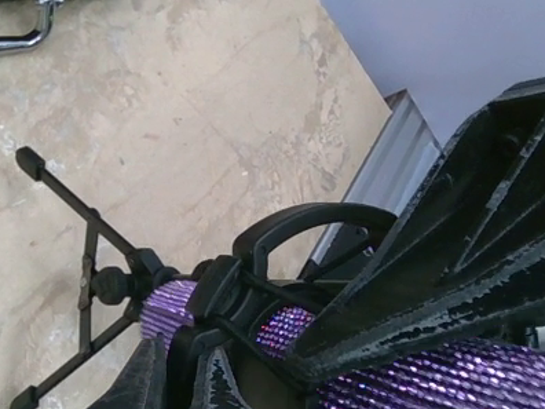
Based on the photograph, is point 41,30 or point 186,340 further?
point 41,30

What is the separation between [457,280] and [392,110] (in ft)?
1.995

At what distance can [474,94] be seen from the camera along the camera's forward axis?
2.265 ft

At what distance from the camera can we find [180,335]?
5.77 inches

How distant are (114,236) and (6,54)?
0.148 metres

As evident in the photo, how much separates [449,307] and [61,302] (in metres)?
0.327

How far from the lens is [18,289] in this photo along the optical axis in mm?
372

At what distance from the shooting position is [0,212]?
37.5 centimetres

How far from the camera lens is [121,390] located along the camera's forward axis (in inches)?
4.05

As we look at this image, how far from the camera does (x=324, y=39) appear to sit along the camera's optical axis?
0.651 m

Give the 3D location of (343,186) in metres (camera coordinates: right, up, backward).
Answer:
(0.072, 0.017, -0.628)

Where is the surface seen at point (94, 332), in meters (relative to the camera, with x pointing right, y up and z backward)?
(-0.126, -0.090, -0.401)

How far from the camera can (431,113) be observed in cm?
73.4

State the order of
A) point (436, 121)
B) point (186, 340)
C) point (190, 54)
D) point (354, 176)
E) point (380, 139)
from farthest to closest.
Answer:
point (436, 121) → point (380, 139) → point (354, 176) → point (190, 54) → point (186, 340)

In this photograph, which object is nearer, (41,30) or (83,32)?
(41,30)

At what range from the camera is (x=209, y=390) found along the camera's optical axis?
104 millimetres

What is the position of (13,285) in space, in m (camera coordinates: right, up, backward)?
(-0.171, -0.053, -0.371)

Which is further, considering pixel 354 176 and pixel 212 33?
pixel 354 176

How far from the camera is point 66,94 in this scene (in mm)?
426

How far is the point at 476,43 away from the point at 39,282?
50.2cm

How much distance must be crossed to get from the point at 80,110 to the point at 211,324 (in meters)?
0.319

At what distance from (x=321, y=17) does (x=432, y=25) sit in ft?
0.383

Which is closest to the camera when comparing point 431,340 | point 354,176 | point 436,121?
point 431,340
